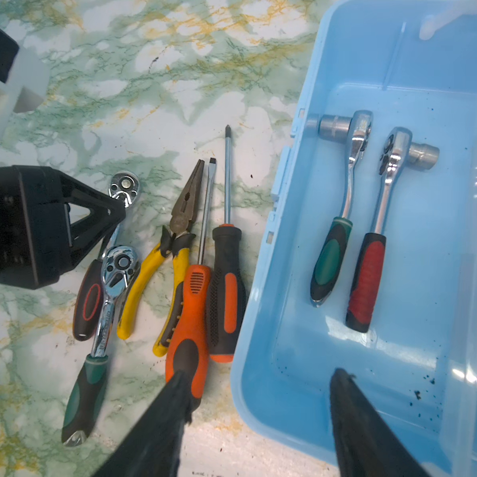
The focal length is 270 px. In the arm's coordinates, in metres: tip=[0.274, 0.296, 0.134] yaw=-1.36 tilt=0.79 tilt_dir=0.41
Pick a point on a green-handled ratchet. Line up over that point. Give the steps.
Green-handled ratchet: pixel (111, 289)
Where the gripper would land: (284, 349)
Offset right in the image ≈ -0.149 m
Offset up in the image ≈ 0.044 m
Image right, in the arm's axes = (cos(yaw), sin(yaw)) = (cos(-1.36), sin(-1.36)) = (0.209, -0.978)
Image up, in the arm's axes = (-sin(yaw), cos(yaw)) = (0.978, 0.209)
Move = offset right × image right + offset up × image up = -0.149 × (0.209, -0.978) + 0.044 × (0.978, 0.209) = (0.012, 0.155) m
Goal = tip + move = (0.274, 0.296) + (0.012, 0.155) = (0.286, 0.451) m
Distance to move = √(0.012² + 0.155²) = 0.155 m
Already lined up (within 0.02 m)? 0.155 ≥ 0.02, so no
